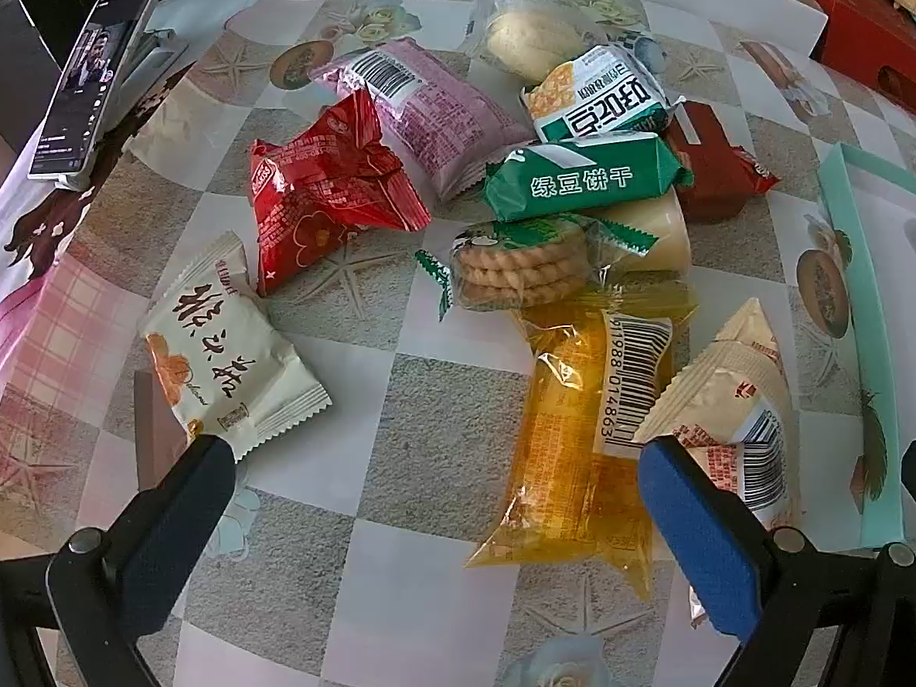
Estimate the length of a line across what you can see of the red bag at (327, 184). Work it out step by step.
Real size ≈ 6.4 cm
Edge pixels: (253, 215), (397, 156)
Size in pixels = √((397 − 253)² + (215 − 156)²) = 156 px
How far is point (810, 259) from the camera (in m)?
0.201
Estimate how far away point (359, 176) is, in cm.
17.5
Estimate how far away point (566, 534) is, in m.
0.126
